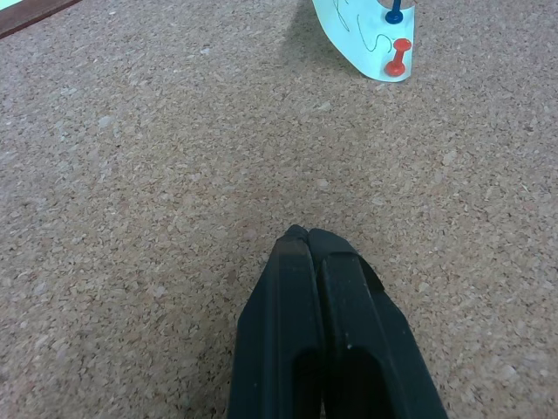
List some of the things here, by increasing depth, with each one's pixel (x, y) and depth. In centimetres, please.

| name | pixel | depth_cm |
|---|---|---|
| red push pin | [396, 67] | 14.0 |
| light blue paper | [359, 30] | 15.2 |
| blue push pin | [394, 16] | 15.6 |

